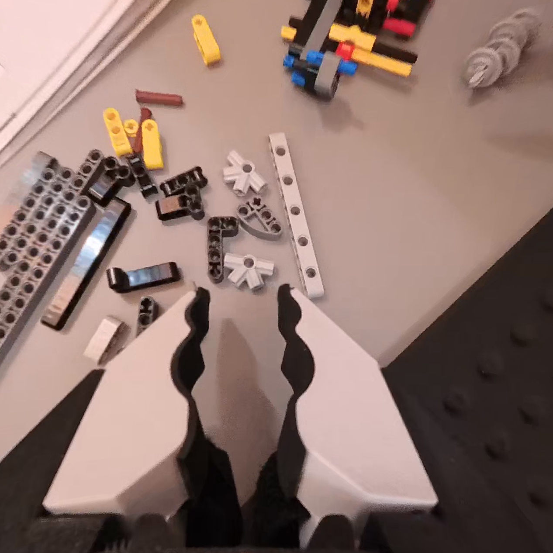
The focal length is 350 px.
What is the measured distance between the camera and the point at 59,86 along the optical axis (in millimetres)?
191

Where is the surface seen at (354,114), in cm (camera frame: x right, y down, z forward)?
(4.0, -8.2, 21.0)

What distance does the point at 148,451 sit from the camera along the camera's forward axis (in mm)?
65

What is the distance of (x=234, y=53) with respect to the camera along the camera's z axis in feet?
0.703

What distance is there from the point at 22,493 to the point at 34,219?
0.483 feet

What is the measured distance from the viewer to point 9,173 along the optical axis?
181 mm

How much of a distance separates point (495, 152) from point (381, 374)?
0.170m

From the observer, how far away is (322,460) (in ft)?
0.216

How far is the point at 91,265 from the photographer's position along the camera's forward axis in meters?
0.165

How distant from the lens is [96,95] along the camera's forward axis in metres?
0.199

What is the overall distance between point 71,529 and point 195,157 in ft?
0.578

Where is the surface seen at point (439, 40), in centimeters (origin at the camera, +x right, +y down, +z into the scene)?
(8.7, -12.5, 22.8)

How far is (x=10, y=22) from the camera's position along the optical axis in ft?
0.654

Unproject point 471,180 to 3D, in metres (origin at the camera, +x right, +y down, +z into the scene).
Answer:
(0.099, -0.046, 0.204)

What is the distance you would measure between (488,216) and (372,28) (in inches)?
4.71

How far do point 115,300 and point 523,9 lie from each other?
0.254 meters

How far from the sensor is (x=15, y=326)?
15.0cm
